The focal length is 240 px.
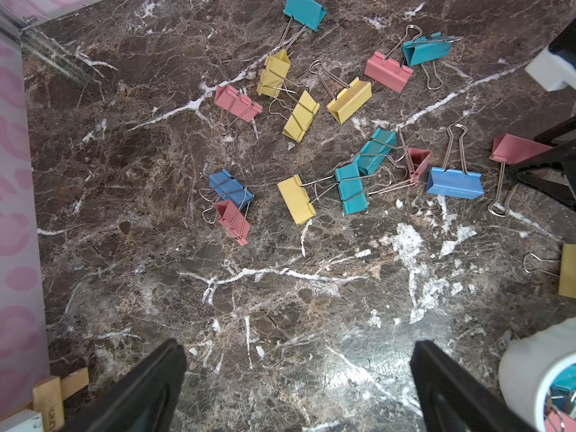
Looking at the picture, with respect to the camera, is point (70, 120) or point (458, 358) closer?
point (458, 358)

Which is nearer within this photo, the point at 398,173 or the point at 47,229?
the point at 398,173

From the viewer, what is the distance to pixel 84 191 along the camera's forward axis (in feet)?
1.129

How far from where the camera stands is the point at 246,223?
0.291m

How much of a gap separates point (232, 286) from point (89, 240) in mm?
208

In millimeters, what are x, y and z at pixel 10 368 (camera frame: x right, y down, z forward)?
(-357, 184, 325)

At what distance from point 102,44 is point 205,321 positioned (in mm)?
401

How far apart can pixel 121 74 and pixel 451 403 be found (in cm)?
47.2

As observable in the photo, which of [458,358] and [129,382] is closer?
[129,382]

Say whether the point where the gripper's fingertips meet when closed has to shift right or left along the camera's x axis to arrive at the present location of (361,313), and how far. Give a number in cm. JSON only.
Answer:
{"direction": "right", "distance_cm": 7.9}

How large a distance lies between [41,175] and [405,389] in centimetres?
53.9

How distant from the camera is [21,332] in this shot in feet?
1.102

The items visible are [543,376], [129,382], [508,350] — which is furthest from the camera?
[508,350]

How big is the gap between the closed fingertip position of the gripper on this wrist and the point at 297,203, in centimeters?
19.2

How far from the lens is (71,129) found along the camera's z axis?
359 mm

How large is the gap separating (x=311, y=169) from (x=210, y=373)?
0.845 ft

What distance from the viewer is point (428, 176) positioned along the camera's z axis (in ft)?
0.888

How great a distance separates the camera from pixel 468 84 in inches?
10.87

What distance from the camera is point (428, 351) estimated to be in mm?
87

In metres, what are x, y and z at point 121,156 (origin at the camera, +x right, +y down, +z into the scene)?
(-0.227, -0.076, 0.341)

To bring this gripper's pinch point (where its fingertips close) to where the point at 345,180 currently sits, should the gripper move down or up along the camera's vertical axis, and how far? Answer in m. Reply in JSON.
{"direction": "up", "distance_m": 0.088}

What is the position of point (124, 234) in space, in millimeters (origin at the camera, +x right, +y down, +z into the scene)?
(-214, 22, 328)

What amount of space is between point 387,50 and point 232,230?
0.278 metres

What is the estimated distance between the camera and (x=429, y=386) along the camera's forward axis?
8.5cm

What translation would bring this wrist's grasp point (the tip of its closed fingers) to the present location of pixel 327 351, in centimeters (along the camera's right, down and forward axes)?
(4.0, 9.3, 17.7)

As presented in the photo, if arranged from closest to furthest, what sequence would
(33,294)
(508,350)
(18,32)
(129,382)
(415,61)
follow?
(129,382)
(508,350)
(415,61)
(33,294)
(18,32)

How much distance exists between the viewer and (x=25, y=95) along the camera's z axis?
1.244ft
